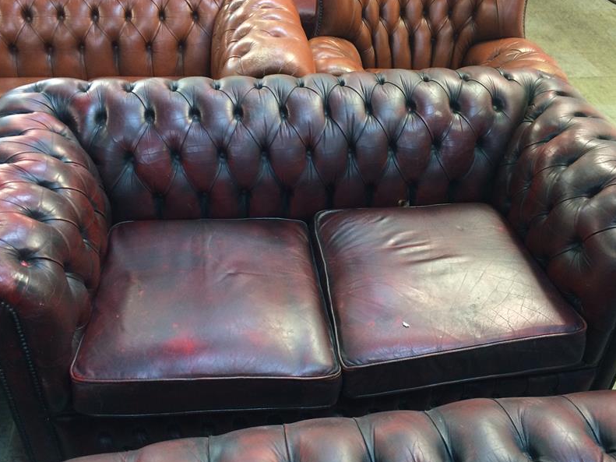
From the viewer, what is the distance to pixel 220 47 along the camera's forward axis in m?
2.15

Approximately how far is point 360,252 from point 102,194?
2.18 ft

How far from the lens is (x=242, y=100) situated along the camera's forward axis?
1.69 meters

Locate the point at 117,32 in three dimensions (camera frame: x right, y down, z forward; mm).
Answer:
(-676, -706, 2295)

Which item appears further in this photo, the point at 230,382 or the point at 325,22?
the point at 325,22

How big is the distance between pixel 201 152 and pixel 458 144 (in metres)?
0.70

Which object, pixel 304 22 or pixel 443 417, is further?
pixel 304 22

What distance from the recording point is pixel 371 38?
2417 millimetres

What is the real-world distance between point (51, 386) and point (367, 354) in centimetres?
66

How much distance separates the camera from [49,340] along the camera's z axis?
1266 mm

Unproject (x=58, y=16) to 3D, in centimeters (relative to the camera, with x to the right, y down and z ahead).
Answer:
(-87, -75, 226)

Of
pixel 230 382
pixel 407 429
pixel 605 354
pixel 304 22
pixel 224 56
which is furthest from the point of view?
pixel 304 22

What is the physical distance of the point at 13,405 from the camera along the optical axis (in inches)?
53.9

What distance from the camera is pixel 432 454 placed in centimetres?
105

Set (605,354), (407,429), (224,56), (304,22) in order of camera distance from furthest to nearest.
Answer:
(304,22) → (224,56) → (605,354) → (407,429)

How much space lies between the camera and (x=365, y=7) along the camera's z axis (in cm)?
235

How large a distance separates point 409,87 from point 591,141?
1.60 feet

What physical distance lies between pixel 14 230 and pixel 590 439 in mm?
1112

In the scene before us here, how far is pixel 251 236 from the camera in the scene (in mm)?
1686

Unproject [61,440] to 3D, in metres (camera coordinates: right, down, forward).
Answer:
(-0.55, 0.47, 1.45)

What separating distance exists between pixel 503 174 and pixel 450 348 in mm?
615

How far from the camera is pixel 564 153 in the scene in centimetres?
161

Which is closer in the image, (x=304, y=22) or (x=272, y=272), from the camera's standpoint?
(x=272, y=272)
